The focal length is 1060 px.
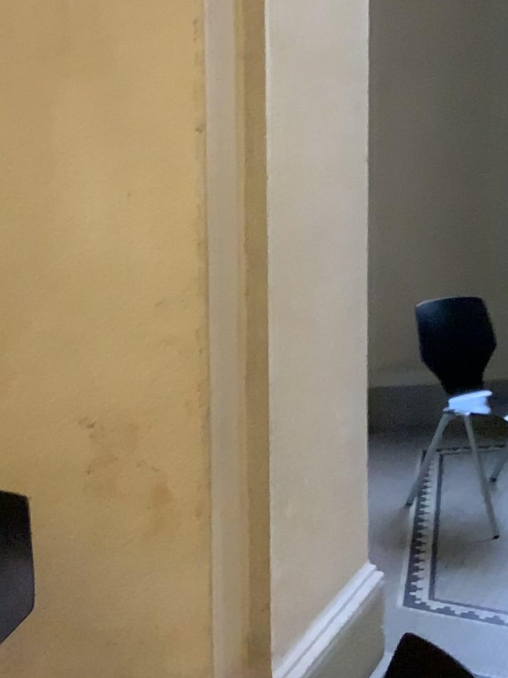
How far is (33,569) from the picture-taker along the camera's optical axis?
2.42m

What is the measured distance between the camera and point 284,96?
239 centimetres

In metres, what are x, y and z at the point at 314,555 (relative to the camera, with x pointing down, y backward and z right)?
(0.56, -2.81, 0.16)

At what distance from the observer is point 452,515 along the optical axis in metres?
4.18

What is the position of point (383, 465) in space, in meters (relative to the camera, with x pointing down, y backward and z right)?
(0.57, -4.81, 0.58)

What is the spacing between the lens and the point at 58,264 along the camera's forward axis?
7.46 feet

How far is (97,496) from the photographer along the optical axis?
2359mm

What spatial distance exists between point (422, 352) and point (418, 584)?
114 cm

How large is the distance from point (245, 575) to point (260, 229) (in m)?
0.79

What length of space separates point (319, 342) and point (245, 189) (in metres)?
0.54

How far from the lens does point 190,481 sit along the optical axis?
2301 millimetres

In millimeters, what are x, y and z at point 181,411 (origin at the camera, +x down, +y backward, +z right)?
(154, -2274, -154)

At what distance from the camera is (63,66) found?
218 cm

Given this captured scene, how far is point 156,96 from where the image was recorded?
7.07 ft

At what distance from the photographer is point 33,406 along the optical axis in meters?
2.36
